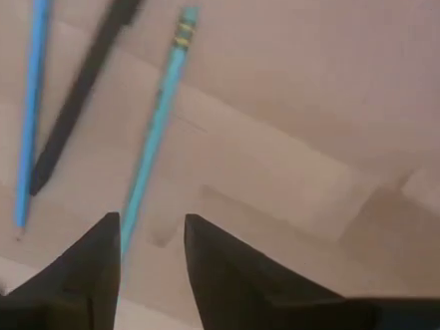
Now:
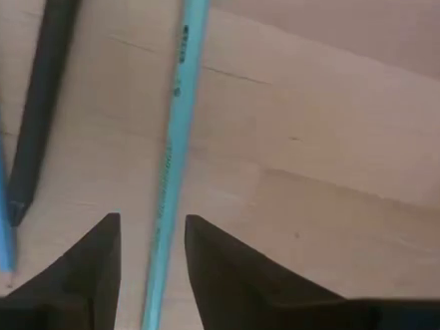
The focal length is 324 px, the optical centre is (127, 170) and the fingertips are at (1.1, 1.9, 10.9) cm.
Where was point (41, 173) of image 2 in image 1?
[57, 162]
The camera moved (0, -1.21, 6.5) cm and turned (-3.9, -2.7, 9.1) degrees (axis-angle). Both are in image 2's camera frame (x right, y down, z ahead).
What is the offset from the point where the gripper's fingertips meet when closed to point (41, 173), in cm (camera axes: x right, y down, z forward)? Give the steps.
In image 1: (57, 162)
Lens distortion: small
With the camera's turn undone = (57, 162) rotated by (3.9, 2.7, -9.1) degrees = (70, 150)
Shift in x = 70 - 41 = 29 px
Pixels from centre = 70 - 127 = -57 px
Depth = (focal length * move right - pixels from centre * move ahead) / shift = (324 * 0 - (-57) * 6.5) / 29 = (0 - (-370.5)) / 29 = 370.5 / 29 = 12.8 cm
Right of the camera = (x - centre x) * depth / focal length = (41 - 127) * 12.8 / 324 = -3.4 cm
Down from the camera = (y - centre y) * depth / focal length = (173 - 170) * 12.8 / 324 = 0.1 cm
Offset = (right, down, depth) - fingertips = (-3.4, 0.1, 12.8) - (1.1, 1.9, 10.9) = (-4.5, -1.8, 1.9) cm
If I closed now, would that point be between the fingertips? no
